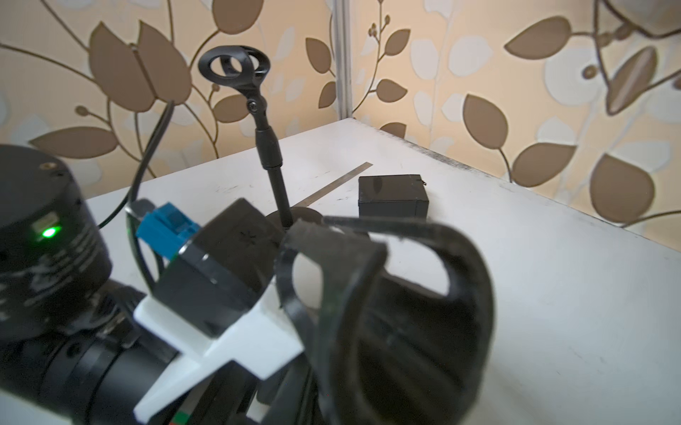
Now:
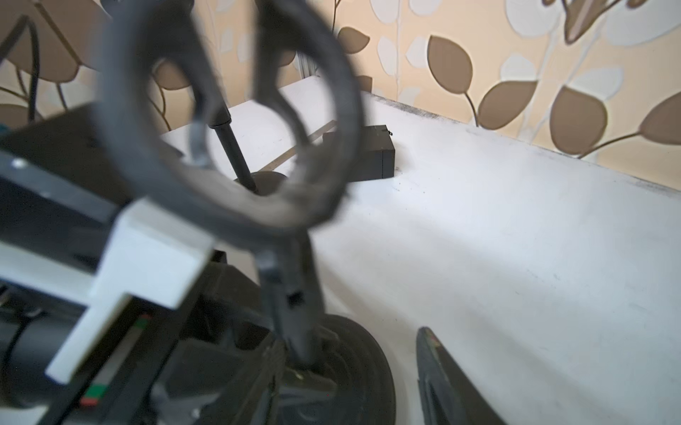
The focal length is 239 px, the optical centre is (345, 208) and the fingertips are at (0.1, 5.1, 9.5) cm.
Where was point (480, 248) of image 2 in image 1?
[515, 314]
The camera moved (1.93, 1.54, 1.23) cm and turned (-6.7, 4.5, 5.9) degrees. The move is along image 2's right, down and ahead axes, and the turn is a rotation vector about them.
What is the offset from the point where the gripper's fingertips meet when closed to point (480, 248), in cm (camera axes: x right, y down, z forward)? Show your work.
Match in image 1: (515, 314)
Lens distortion: small, but non-square pixels can throw off triangulation
Depth by eye ~ 26.5 cm
Right of the camera ~ 14.9 cm
Down from the camera ~ 4.2 cm
Offset = (right, down, depth) - fingertips = (14.9, 4.2, 26.5) - (0.1, 5.1, 9.5) = (14.8, -0.9, 17.0) cm
Between the fingers? no
